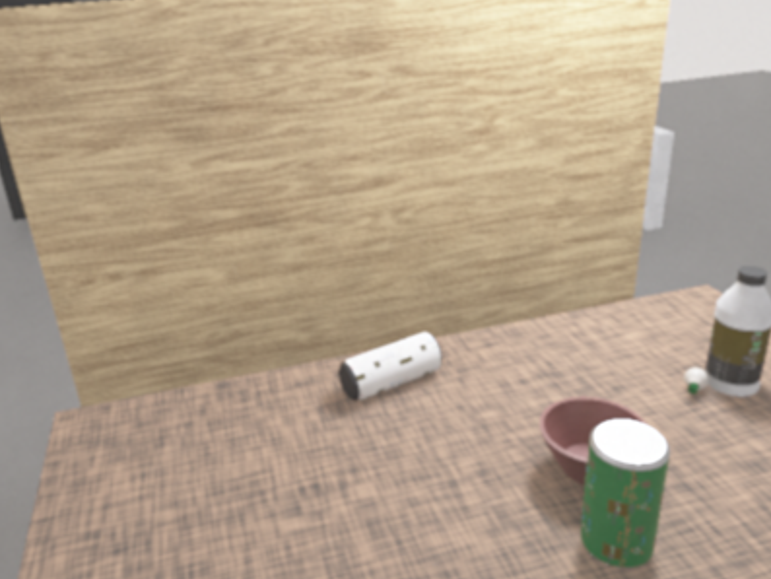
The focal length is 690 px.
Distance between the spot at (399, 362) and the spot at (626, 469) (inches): 14
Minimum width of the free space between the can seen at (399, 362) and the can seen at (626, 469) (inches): 11
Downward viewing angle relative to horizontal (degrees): 26
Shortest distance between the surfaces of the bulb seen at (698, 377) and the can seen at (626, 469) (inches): 9
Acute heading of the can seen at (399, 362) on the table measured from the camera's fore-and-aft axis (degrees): 60
